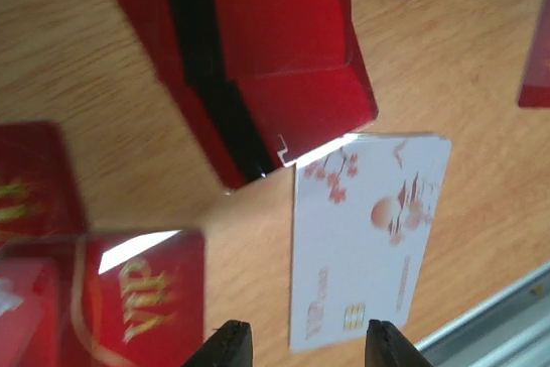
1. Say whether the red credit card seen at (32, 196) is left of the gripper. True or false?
true
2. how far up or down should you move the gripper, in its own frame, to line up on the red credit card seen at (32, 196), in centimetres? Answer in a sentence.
The up/down offset of the red credit card seen at (32, 196) from the tool axis, in gripper coordinates, is 3 centimetres up.
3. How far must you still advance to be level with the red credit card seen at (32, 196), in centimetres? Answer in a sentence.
The fingertips would draw level with the red credit card seen at (32, 196) after a forward move of 2 centimetres.
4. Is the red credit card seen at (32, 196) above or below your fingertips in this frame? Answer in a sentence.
The red credit card seen at (32, 196) appears above the fingertips in the frame.
